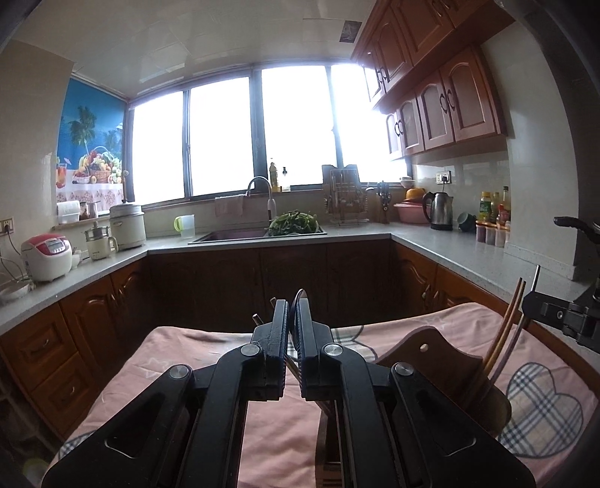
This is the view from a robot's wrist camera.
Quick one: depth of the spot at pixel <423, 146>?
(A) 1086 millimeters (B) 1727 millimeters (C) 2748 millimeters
(A) 1086 millimeters
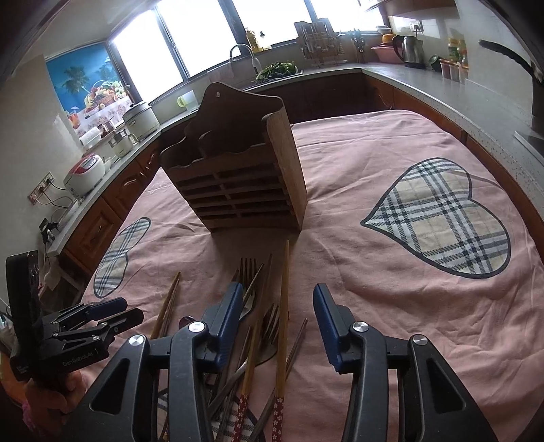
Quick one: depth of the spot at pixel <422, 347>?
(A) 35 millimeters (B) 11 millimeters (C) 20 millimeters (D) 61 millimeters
(D) 61 millimeters
